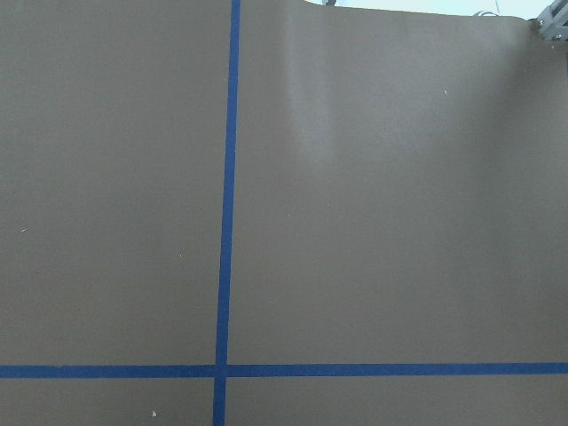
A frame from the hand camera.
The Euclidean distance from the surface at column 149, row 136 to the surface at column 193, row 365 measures 22 cm.
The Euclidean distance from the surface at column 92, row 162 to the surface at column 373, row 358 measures 32 cm.
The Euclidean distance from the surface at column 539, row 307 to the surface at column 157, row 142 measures 41 cm.
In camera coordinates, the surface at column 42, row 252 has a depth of 37 cm.
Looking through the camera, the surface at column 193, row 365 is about 35 cm away.
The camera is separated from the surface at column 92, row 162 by 40 cm.
